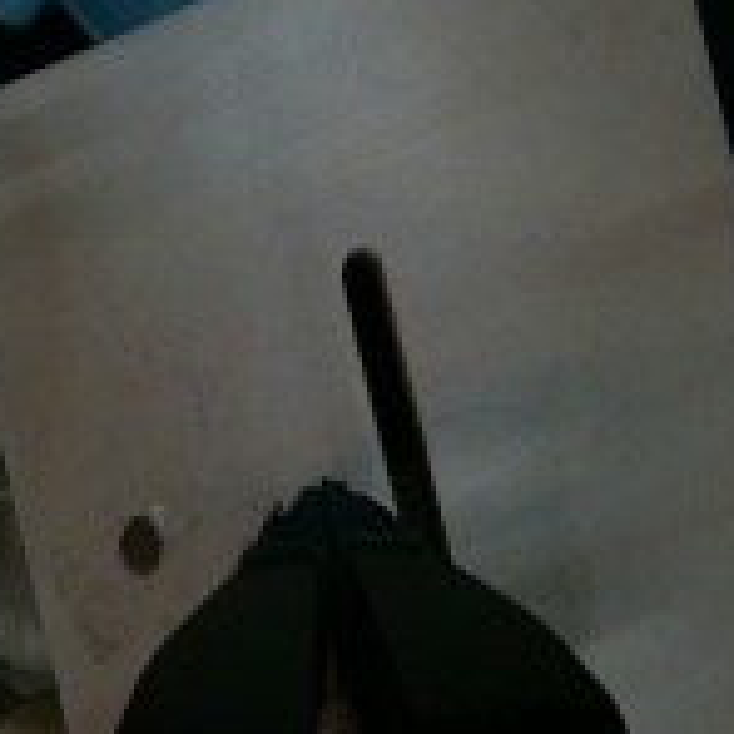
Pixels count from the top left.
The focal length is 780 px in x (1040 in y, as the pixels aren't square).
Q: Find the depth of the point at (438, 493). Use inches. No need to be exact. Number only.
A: 6
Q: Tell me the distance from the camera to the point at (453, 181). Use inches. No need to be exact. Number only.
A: 7
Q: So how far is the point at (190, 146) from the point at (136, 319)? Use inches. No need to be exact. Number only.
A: 1
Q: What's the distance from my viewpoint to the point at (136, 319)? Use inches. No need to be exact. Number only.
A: 6
